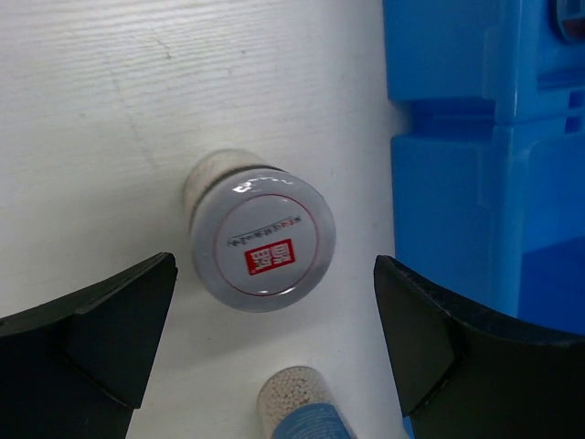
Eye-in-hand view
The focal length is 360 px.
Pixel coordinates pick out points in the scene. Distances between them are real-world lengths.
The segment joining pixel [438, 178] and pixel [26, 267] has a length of 25 centimeters.
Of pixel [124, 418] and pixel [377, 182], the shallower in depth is pixel [124, 418].
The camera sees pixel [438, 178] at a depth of 21 centimeters.
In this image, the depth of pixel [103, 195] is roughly 21 centimeters.
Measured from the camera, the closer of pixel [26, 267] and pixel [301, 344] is pixel [26, 267].
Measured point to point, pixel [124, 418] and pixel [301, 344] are 19 centimeters apart.
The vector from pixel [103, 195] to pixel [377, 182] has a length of 18 centimeters.
